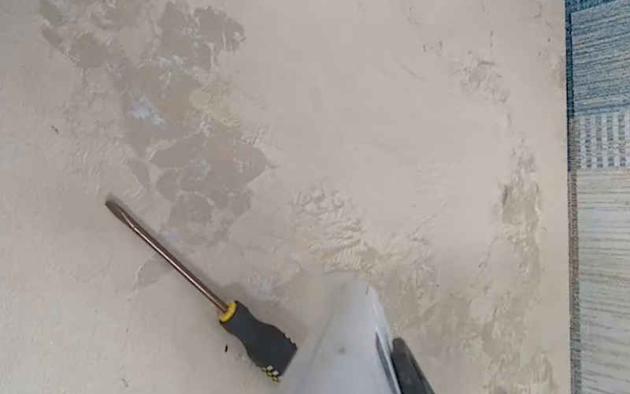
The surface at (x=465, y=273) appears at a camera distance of 52.3 centimetres.
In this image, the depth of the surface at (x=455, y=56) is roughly 51.5 centimetres.
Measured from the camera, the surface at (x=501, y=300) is 55.9 centimetres away.
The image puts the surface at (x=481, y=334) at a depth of 53.8 centimetres.
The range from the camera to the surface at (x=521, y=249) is 58.8 centimetres.
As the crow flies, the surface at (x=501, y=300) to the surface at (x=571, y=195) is 22.0 centimetres.
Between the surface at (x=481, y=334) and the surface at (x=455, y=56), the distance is 26.2 centimetres.
